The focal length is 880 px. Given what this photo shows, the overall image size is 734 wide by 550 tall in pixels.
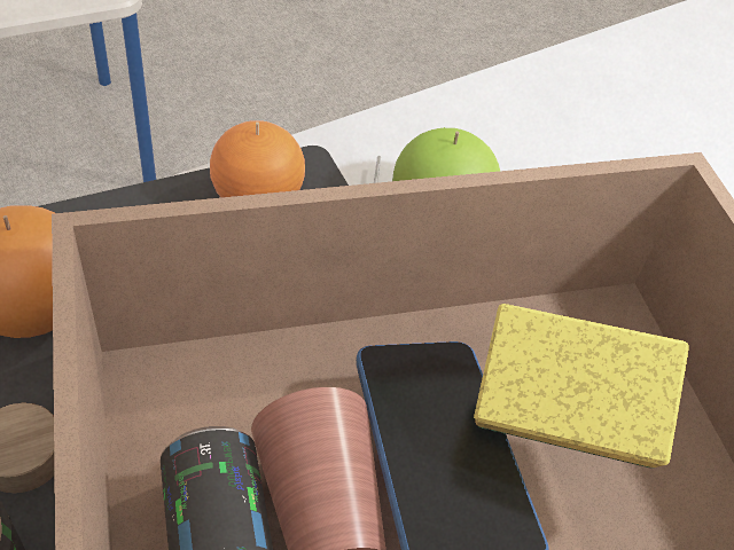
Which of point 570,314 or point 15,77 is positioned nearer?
point 570,314

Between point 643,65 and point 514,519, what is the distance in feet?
1.752

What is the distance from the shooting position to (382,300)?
595mm

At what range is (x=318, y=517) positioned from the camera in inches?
17.50

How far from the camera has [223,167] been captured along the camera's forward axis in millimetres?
623

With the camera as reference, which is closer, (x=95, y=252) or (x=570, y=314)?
(x=95, y=252)

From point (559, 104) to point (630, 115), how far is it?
6.4cm

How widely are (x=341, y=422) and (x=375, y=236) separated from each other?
0.409 feet

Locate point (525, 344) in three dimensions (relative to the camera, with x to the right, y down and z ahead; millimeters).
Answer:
(84, 37, 470)

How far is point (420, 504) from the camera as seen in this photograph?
0.455m

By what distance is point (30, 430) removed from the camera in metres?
0.507

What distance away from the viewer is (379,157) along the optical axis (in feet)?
2.296

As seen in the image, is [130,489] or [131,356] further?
[131,356]

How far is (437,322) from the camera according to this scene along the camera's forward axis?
60.9cm

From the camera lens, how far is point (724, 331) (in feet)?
1.807

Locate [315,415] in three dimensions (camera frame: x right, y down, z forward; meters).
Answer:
(-0.027, 0.075, 0.474)

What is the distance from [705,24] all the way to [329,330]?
55.6cm
